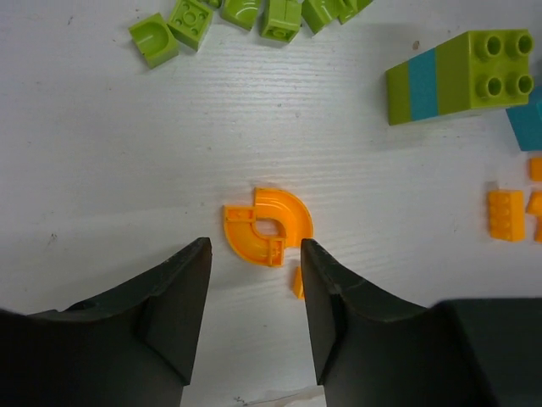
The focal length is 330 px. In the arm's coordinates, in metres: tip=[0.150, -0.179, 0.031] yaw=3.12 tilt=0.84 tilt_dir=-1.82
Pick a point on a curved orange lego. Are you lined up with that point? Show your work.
Curved orange lego: pixel (277, 205)
Where the gripper would land, going straight down: (250, 235)
Error right in the picture ≈ 0.015 m
Error up in the picture ≈ 0.015 m
Picture right, in the arm's axes = (cos(yaw), sin(yaw)) = (cos(3.12), sin(3.12)) = (-1.000, 0.022)
Picture up, in the arm's axes = (-sin(yaw), cos(yaw)) = (-0.022, -1.000)
Move = error right · picture right + error up · picture up = 0.015 · (-1.000, 0.022) + 0.015 · (-0.022, -1.000) = (-0.015, -0.015) m
New position = tip + move = (0.150, -0.179) + (-0.015, -0.015) = (0.135, -0.194) m
Length of the move = √((-0.015)² + (-0.015)²) = 0.021 m
Lined up (within 0.02 m)? 0.021 ≥ 0.02, so no
